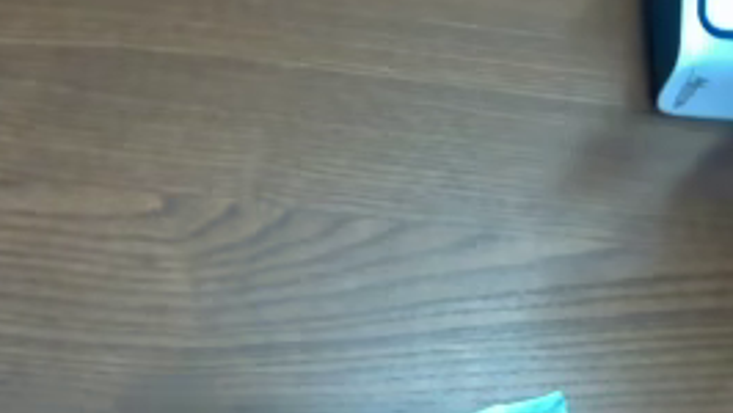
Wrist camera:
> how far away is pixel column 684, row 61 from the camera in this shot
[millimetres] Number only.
502
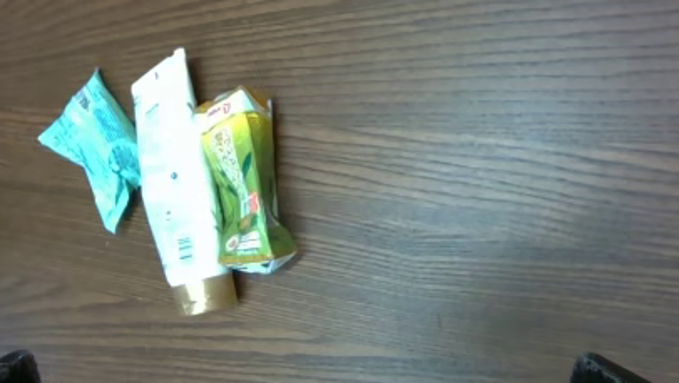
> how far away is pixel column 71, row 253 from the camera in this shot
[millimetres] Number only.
486
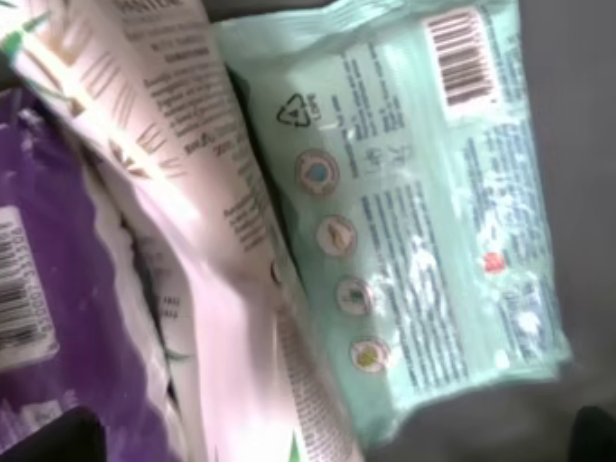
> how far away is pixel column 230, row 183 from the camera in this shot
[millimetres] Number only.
128
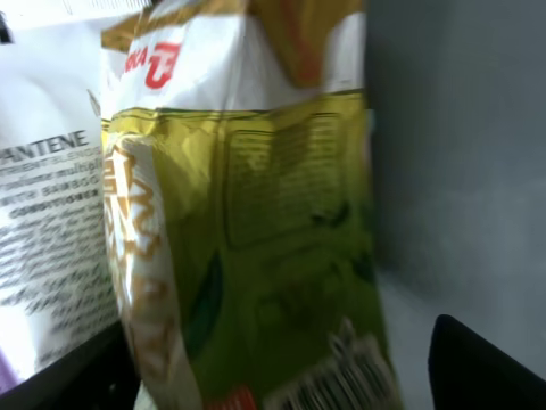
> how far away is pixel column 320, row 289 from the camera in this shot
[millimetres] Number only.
82
